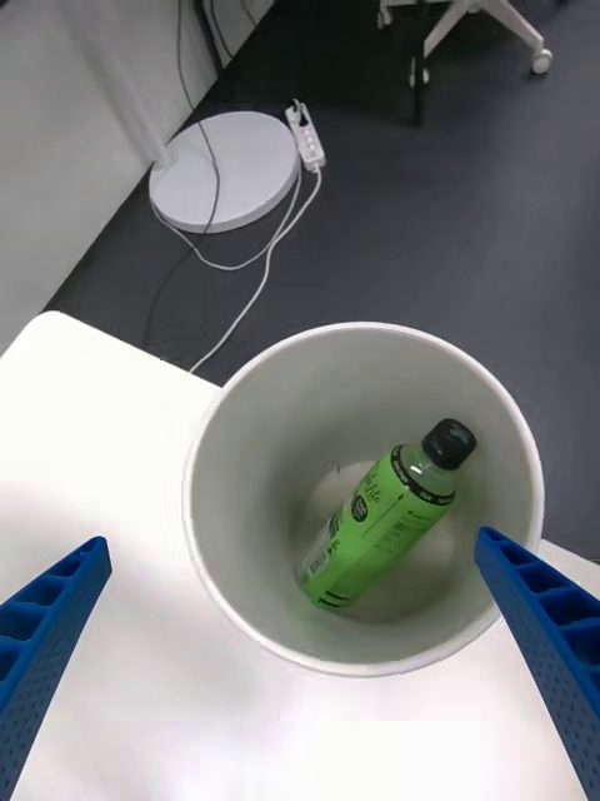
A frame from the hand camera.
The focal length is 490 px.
The span of the plastic bottle from edge to edge is 6.0 centimeters.
The real-world distance between the plastic bottle near (381, 518) and the large gray paper cup near (238, 426) is approximately 12.5 centimeters.
